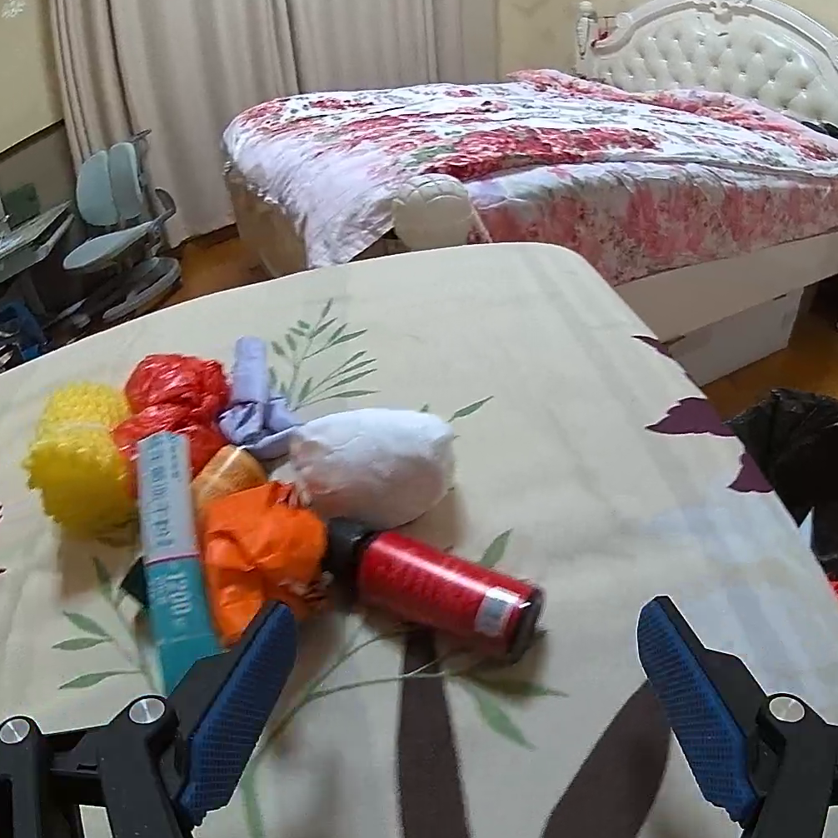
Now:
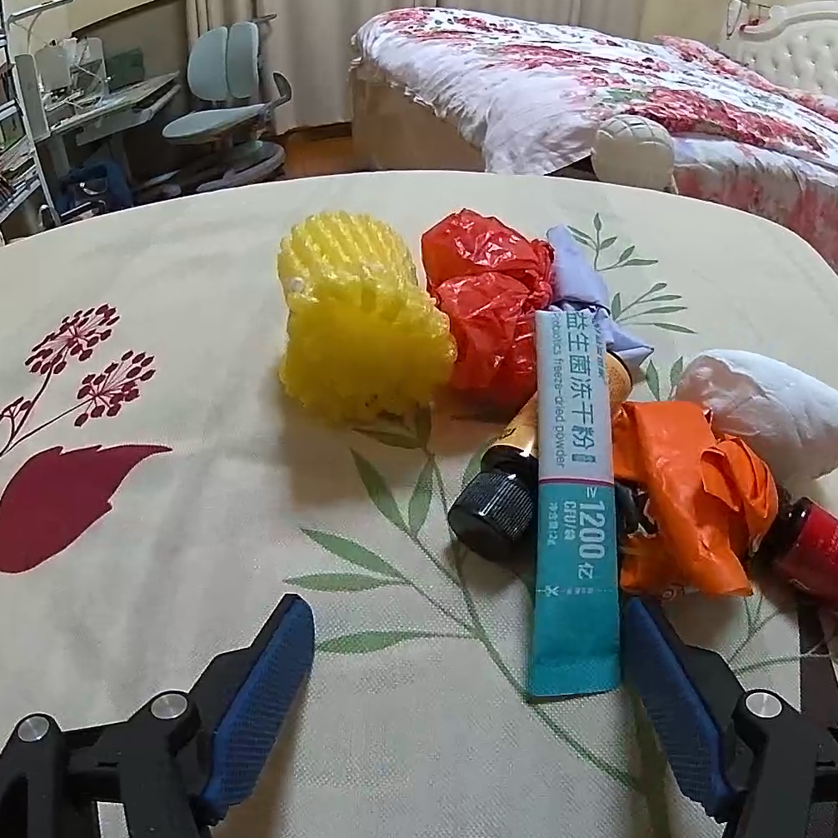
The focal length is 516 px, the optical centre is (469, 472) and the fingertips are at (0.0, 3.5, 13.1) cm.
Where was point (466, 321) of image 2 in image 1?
[128, 452]
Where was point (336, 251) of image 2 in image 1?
[60, 417]
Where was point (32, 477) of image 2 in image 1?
out of view
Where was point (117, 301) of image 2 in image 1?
out of view
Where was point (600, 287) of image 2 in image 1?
[269, 382]
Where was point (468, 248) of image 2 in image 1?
[140, 391]
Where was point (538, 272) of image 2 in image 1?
[198, 391]
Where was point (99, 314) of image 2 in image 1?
out of view
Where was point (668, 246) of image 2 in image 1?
[389, 311]
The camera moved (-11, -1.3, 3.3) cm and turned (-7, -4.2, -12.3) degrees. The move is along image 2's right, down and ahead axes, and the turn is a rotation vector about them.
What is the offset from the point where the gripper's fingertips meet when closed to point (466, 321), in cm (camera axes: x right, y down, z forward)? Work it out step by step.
Same point in image 1: (128, 452)
Lens distortion: too large to triangulate
Estimated depth ≈ 13.8 cm
Right of the camera ≈ -0.1 cm
Down from the camera ≈ -4.2 cm
Offset = (right, down, depth) − fingertips = (-0.1, -4.2, 13.8) − (0.0, 3.5, 13.1) = (-0.1, -7.7, 0.7) cm
Between the fingers? no
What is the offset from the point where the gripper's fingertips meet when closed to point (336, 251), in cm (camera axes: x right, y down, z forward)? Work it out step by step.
Same point in image 1: (60, 417)
Lens distortion: too large to triangulate
Estimated depth ≈ 13.7 cm
Right of the camera ≈ -3.9 cm
Down from the camera ≈ -6.5 cm
Offset = (right, down, depth) − fingertips = (-3.9, -6.5, 13.7) − (0.0, 3.5, 13.1) = (-3.9, -10.0, 0.6) cm
Between the fingers? no
